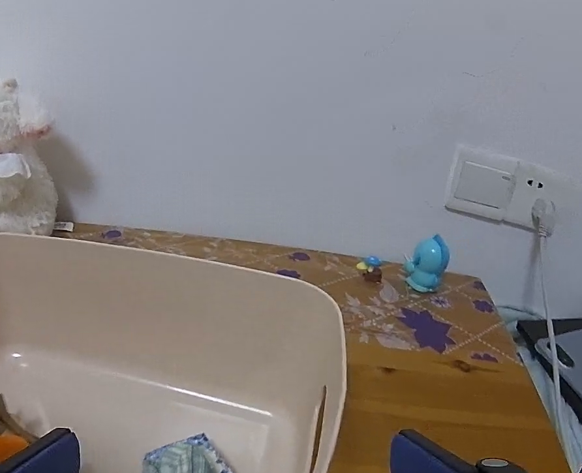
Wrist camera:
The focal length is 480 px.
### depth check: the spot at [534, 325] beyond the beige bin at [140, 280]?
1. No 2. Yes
2. Yes

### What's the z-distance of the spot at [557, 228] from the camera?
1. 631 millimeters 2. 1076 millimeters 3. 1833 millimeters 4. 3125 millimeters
1. 631 millimeters

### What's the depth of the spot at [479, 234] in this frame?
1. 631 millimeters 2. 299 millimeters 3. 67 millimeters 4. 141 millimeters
1. 631 millimeters

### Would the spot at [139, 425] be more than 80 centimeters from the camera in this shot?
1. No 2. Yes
1. No

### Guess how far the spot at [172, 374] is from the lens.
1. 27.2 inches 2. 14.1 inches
2. 14.1 inches

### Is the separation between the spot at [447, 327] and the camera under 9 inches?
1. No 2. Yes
1. No

